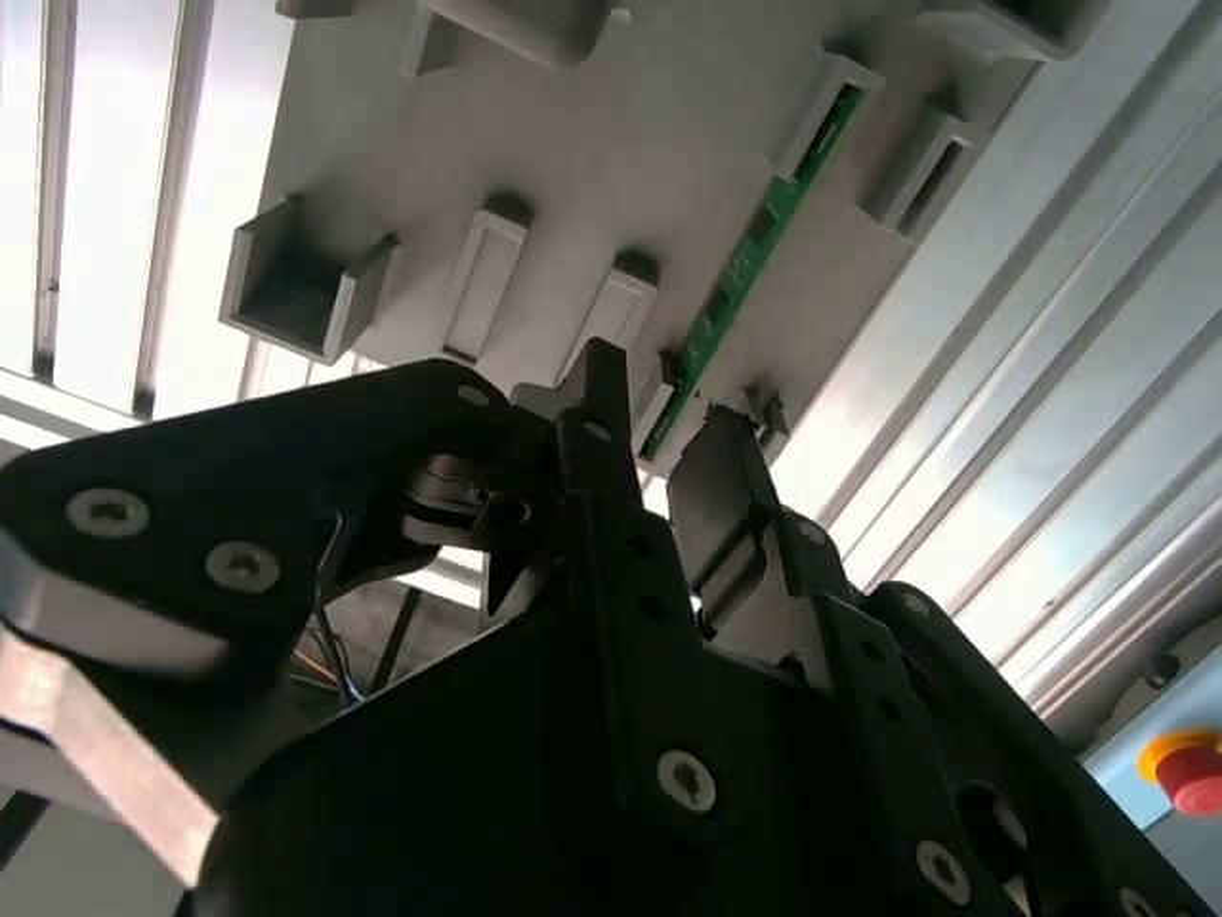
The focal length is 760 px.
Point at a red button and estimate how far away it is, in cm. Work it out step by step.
Location: (1190, 772)
Opposite edges: (1189, 747), (1189, 814)
Span in the image = 814 - 747 = 67 px
Real span ≈ 2.8 cm
Depth = focal length * real span / span in the image = 760 * 2.8 / 67 = 31.8 cm
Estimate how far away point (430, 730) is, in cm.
6.7
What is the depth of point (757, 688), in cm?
8.9
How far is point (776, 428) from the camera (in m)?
0.268
